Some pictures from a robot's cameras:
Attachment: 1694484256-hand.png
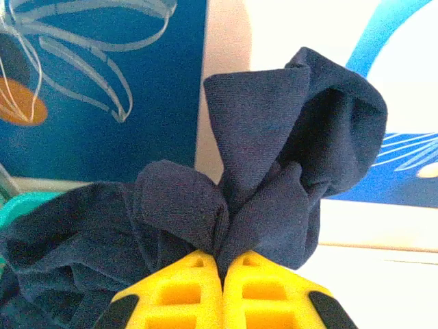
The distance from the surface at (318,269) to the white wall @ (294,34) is 39.8 centimetres.
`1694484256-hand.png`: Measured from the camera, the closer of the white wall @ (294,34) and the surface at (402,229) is the white wall @ (294,34).
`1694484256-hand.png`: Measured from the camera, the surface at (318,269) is 46.5 centimetres away.
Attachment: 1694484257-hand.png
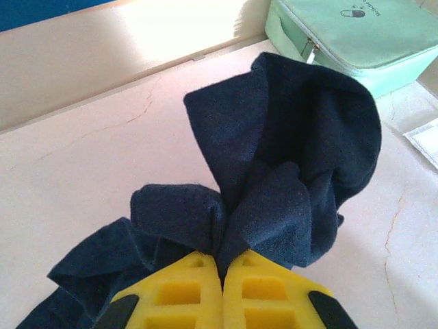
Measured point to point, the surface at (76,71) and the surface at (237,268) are 45.8 centimetres apart.
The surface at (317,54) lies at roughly 42.1 centimetres from the camera.
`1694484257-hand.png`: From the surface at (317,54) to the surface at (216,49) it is 20.4 centimetres.
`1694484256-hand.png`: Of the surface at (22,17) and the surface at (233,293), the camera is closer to the surface at (233,293).
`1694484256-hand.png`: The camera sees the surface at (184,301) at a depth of 7.2 centimetres.
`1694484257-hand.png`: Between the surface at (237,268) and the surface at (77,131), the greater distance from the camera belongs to the surface at (77,131).
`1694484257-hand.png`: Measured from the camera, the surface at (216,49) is 53.4 centimetres away.
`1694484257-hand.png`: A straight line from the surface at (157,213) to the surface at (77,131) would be 39.3 centimetres long.
